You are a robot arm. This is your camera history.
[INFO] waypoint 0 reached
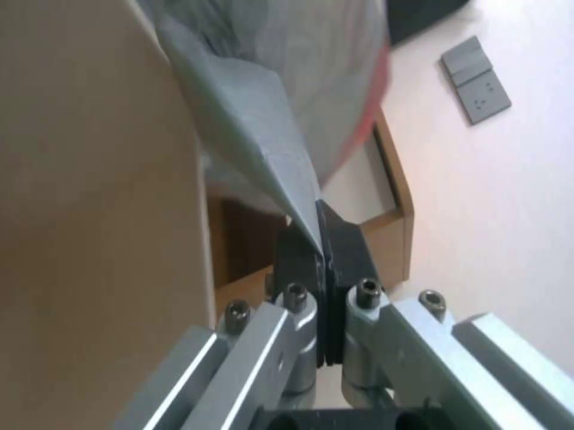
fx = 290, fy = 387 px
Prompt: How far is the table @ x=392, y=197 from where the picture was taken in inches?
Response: About 14.9in

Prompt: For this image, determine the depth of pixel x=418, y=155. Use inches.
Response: About 28.1in

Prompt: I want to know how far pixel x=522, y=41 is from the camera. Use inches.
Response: About 27.6in

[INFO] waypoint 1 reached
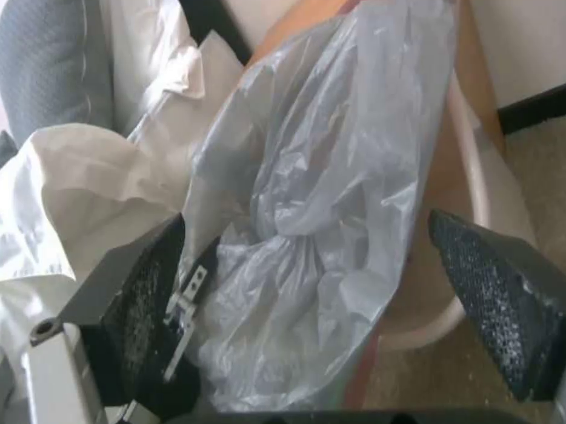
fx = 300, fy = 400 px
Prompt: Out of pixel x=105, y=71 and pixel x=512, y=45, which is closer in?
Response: Pixel x=105, y=71

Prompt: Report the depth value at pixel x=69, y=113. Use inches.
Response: About 16.7in

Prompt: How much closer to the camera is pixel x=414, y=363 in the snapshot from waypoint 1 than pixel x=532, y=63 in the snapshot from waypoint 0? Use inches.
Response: 4.9in

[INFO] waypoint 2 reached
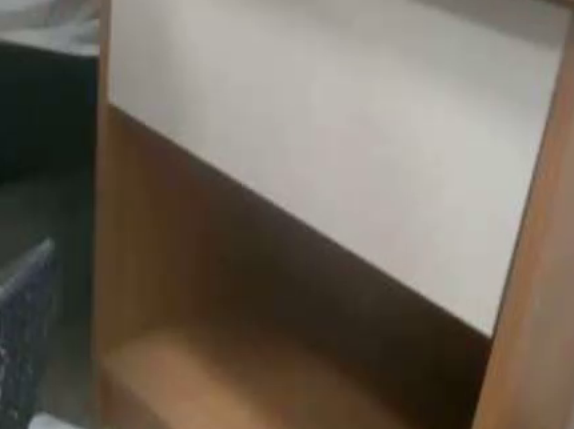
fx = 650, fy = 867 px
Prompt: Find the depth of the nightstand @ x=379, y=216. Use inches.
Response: About 16.6in

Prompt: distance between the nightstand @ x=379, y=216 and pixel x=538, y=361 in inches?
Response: About 5.7in

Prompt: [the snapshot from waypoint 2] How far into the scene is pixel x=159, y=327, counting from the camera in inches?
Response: About 28.6in

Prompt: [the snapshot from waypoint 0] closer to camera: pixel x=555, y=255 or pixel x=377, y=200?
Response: Pixel x=377, y=200

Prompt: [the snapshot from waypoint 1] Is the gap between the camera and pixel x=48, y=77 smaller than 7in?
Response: No

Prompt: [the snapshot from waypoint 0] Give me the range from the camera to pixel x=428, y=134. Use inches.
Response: About 28.3in

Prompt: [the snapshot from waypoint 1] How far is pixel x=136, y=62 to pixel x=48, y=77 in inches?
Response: About 4.7in

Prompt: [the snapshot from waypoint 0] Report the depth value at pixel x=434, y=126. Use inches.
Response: About 28.3in

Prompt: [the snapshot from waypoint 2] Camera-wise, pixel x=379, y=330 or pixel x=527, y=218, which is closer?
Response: Pixel x=527, y=218

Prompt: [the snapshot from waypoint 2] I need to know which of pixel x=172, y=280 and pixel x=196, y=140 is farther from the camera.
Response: Pixel x=172, y=280

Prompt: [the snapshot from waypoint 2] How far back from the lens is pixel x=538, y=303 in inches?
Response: About 15.9in

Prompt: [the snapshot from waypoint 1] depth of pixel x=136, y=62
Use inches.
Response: About 18.4in

